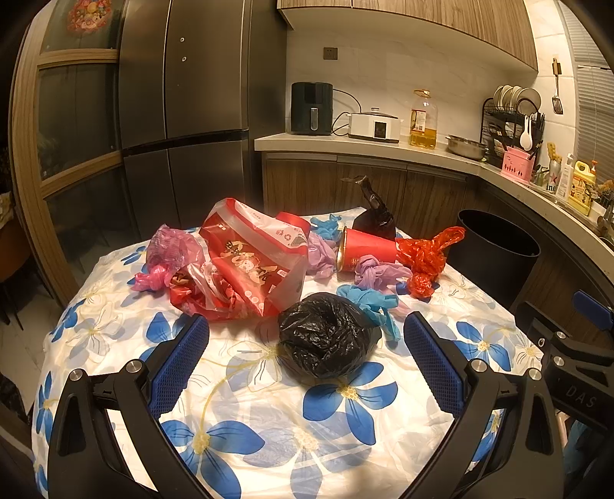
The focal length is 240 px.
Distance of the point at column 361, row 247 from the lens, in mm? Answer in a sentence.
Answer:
The camera sees the point at column 361, row 247 at a depth of 338 mm.
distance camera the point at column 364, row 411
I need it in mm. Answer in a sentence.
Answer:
The point at column 364, row 411 has a depth from the camera of 185 mm.
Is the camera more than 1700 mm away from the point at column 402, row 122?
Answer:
no
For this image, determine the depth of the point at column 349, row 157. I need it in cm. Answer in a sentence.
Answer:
Along the camera's viewing axis, the point at column 349, row 157 is 89.3 cm out.
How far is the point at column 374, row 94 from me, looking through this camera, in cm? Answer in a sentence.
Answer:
The point at column 374, row 94 lies at roughly 116.5 cm from the camera.
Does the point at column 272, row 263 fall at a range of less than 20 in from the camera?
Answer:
yes
